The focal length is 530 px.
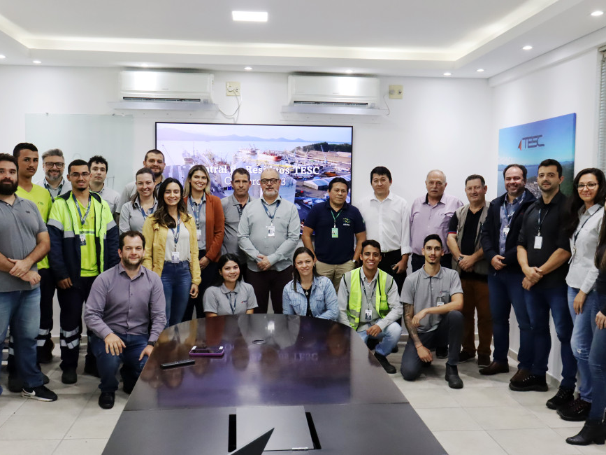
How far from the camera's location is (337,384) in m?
2.43

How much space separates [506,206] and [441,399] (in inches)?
69.4

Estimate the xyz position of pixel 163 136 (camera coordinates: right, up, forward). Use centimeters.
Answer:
(-155, 102, 595)

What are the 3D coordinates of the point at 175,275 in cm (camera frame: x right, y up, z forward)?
(-109, -41, 455)

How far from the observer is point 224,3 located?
14.0 feet

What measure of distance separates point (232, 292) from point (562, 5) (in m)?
3.31

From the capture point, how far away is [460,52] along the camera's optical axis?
5744mm

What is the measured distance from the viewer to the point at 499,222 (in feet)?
15.4

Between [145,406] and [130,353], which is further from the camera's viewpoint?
[130,353]

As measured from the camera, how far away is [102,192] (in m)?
5.29

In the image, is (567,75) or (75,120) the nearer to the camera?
(567,75)

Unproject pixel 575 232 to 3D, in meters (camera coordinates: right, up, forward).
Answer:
(1.96, -0.04, 3.82)

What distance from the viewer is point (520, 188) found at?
463cm

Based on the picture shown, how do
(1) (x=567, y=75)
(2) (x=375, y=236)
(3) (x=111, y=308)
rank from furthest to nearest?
(2) (x=375, y=236)
(1) (x=567, y=75)
(3) (x=111, y=308)

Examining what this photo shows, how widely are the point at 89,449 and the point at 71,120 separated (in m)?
3.75

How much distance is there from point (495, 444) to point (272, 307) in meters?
2.52

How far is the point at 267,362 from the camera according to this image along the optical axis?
273 cm

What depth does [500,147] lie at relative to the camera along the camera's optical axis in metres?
6.01

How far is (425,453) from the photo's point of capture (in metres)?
1.81

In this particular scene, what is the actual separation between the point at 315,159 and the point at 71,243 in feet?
9.22

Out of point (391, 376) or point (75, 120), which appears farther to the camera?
point (75, 120)

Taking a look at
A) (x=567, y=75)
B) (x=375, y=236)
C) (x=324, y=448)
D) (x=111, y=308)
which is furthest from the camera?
(x=375, y=236)

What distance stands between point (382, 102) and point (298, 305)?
280 cm
